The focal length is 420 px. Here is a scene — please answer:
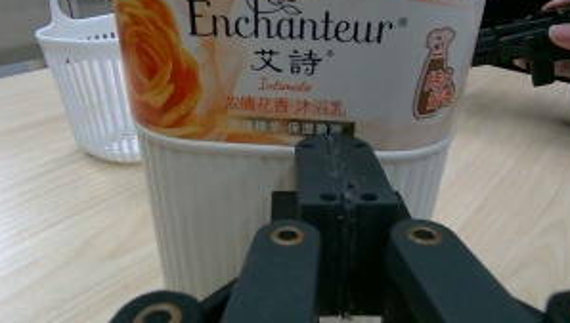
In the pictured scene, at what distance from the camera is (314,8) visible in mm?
87

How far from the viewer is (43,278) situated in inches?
8.70

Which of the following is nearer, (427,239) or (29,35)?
(427,239)

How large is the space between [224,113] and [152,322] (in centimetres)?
5.5

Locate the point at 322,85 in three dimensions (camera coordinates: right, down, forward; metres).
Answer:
(0.009, -0.019, 0.100)

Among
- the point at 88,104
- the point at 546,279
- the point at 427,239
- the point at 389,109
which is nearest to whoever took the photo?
the point at 427,239

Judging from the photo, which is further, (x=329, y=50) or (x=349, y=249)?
(x=329, y=50)

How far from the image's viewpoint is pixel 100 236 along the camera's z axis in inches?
9.79

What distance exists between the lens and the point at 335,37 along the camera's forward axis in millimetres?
110

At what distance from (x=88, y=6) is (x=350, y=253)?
5.871ft

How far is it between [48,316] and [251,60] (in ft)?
0.55

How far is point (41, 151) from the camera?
0.33 meters

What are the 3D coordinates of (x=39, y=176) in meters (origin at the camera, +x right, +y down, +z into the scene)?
(-0.175, 0.011, 0.301)

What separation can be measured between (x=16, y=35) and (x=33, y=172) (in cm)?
146.2

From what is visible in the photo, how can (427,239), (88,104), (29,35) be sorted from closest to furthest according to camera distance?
(427,239), (88,104), (29,35)

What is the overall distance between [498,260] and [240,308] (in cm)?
22.5

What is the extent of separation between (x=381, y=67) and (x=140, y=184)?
0.23 m

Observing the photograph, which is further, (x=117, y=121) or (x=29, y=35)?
(x=29, y=35)

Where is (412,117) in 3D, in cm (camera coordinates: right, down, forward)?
(3.2, -1.1, 10.3)

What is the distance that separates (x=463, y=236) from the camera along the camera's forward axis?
255 mm

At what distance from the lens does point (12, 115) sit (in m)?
0.39

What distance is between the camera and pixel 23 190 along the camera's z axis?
0.29 meters

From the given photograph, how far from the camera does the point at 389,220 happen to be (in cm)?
8.0
